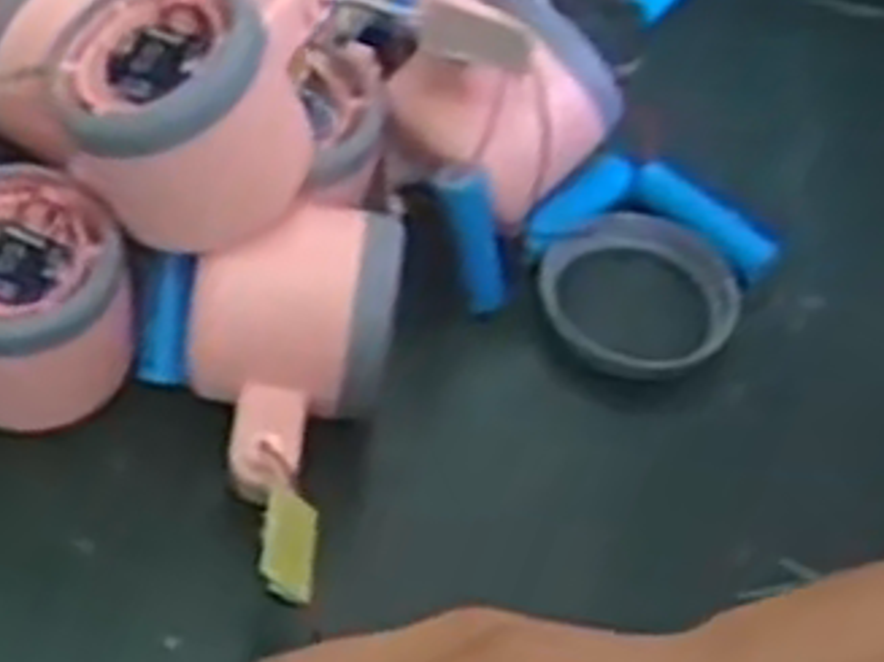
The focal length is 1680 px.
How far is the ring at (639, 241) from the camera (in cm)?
51.4
